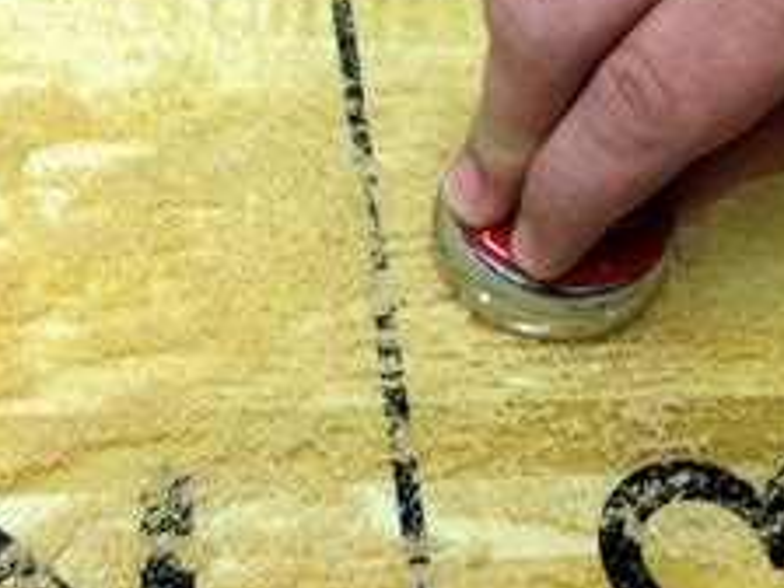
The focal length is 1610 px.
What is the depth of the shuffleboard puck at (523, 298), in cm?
58.9
